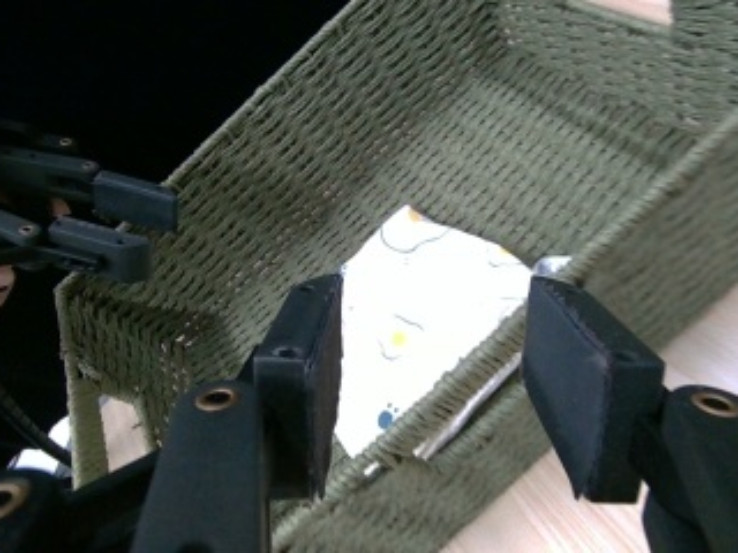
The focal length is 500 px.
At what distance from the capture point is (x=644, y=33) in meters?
0.271

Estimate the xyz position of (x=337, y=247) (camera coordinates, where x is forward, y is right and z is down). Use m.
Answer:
(0.403, -0.025, -0.023)

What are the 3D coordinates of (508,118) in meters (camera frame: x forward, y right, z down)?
(0.375, 0.106, -0.120)

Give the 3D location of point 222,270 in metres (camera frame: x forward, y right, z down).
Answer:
(0.408, -0.118, -0.005)

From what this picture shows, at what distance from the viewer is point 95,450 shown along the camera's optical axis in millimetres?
272

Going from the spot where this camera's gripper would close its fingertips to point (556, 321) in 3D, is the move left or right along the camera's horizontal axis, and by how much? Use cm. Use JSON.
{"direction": "right", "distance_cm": 2.0}

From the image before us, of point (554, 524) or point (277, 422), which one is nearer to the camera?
point (277, 422)

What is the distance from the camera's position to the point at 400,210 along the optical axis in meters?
0.388

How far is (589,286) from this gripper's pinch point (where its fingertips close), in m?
0.095

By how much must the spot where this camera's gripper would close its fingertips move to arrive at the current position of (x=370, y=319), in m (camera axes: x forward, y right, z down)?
(0.220, -0.011, 0.022)

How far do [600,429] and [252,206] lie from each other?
1.137ft

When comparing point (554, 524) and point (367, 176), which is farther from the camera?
point (367, 176)

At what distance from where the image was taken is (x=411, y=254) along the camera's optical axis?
0.335 metres

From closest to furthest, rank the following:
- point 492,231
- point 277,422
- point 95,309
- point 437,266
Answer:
point 277,422, point 437,266, point 492,231, point 95,309

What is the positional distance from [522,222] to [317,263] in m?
0.165

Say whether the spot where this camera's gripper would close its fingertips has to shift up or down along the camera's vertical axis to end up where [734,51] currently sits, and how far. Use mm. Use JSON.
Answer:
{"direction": "up", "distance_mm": 112}

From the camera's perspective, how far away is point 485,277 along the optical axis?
11.34 inches

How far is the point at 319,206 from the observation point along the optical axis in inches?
16.39

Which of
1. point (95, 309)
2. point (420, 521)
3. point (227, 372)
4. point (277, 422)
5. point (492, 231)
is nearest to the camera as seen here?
point (277, 422)

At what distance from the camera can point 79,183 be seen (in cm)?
25.2

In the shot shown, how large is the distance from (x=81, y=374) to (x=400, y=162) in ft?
0.898

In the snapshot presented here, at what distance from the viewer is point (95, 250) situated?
219mm

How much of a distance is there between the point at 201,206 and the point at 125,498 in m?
0.325

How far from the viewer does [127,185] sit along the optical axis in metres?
0.251

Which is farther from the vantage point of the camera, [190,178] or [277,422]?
[190,178]

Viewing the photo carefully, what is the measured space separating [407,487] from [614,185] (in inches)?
8.79

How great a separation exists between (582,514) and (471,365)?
12.5 cm
